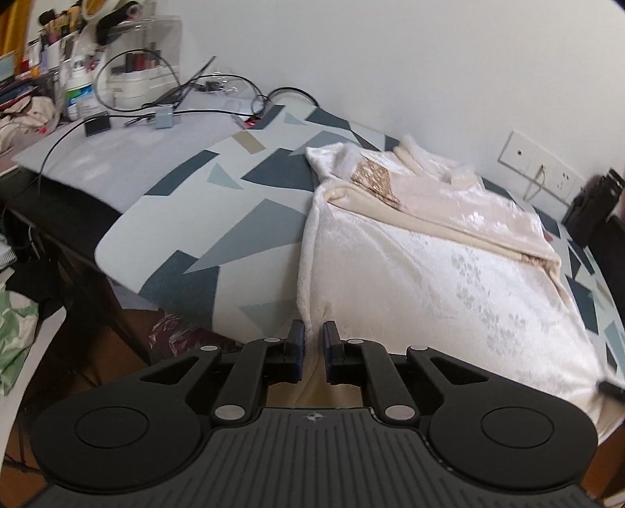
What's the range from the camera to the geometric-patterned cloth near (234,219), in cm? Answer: 33.4
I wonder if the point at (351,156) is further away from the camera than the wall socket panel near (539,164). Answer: No.
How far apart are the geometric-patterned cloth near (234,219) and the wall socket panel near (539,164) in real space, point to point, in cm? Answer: 73.6
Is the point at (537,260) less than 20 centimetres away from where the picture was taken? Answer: No.
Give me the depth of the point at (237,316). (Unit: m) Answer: 0.249
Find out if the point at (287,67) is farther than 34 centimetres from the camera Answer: Yes.
